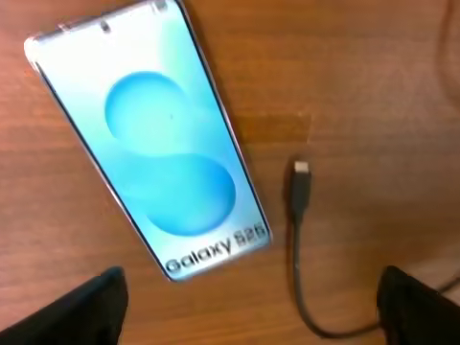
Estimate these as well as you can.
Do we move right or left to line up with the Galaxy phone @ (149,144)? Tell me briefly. Should be left.
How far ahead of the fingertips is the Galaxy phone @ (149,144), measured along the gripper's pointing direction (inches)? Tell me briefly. Still 3.0in.
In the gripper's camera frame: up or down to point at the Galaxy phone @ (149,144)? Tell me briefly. Go up to aim at the Galaxy phone @ (149,144).
